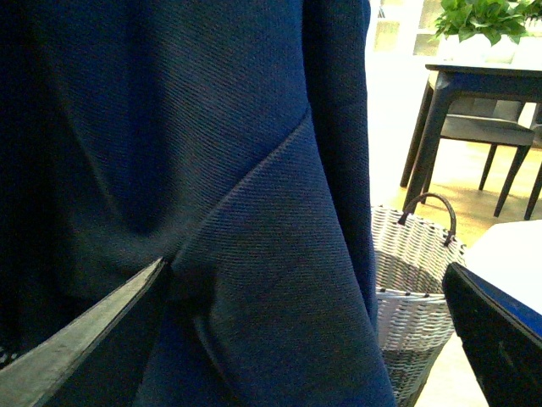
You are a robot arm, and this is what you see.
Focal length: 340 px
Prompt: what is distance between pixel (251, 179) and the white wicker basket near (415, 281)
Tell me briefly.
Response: About 0.662 m apart.

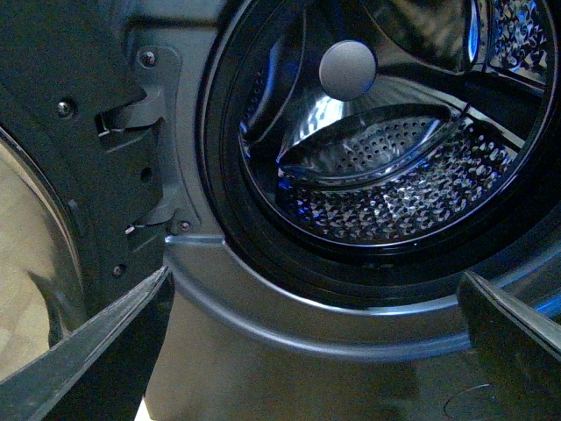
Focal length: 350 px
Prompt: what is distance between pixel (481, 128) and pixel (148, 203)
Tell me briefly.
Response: About 0.653 m apart.

